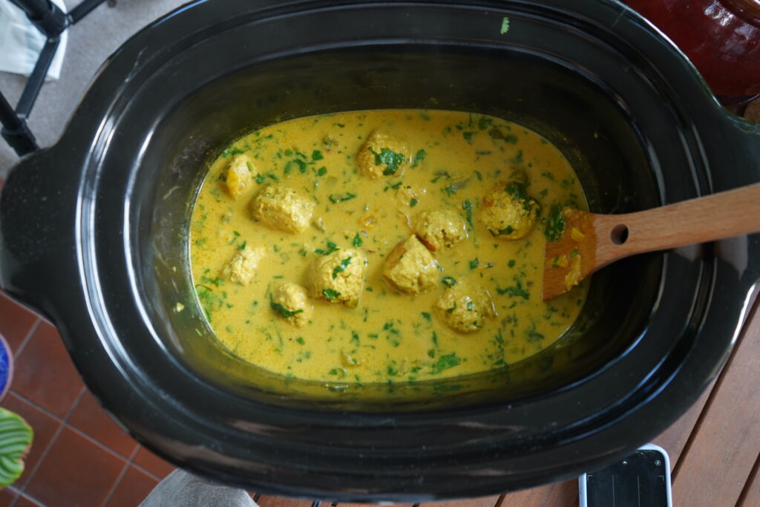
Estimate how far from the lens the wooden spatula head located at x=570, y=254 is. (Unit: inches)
24.7 in
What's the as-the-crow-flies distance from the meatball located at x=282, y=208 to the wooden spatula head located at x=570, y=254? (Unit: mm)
199 mm
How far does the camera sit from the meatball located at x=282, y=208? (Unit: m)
0.651 m
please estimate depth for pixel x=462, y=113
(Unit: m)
0.668 m
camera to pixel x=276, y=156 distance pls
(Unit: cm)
67.4 cm
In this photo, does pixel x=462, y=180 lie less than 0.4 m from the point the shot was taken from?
No
